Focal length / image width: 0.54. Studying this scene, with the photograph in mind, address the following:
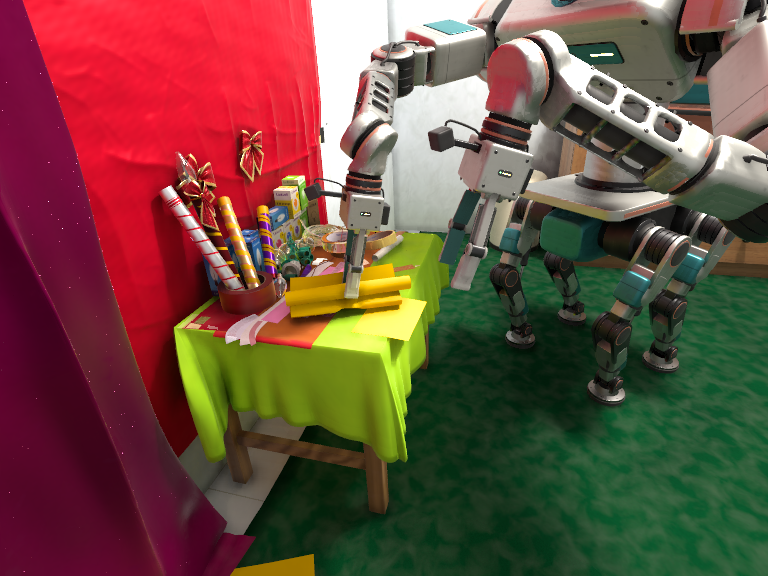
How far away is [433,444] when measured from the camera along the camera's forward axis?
1.080 m

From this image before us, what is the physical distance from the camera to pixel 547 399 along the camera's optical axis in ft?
3.958

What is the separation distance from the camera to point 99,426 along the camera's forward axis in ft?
1.901

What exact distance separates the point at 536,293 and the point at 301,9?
131.0cm

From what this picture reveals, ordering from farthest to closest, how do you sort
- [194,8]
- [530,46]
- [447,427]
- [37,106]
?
[447,427] > [194,8] > [37,106] > [530,46]

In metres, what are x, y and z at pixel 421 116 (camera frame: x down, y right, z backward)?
(-0.894, 0.196, -2.225)

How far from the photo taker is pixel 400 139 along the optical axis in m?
2.305

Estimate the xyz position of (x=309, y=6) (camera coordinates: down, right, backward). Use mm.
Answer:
(-835, -221, -1265)

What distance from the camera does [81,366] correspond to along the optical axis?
54.4 centimetres

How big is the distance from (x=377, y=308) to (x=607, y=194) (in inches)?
26.02

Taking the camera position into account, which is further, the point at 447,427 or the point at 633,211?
the point at 447,427

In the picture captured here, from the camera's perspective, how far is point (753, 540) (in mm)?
834

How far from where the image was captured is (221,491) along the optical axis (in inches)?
38.88

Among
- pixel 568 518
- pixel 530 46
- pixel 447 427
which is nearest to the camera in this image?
pixel 530 46

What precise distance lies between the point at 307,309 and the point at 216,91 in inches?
20.12

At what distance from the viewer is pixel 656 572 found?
79.0cm

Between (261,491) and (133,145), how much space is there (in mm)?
769

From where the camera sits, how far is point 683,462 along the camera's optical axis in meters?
1.000

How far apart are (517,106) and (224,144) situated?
0.676m

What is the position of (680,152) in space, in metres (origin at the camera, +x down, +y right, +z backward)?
(-0.153, 0.334, -0.481)

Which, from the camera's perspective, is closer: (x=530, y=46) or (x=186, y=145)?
(x=530, y=46)

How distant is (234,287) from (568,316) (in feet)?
3.949

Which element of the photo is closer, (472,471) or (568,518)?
(568,518)
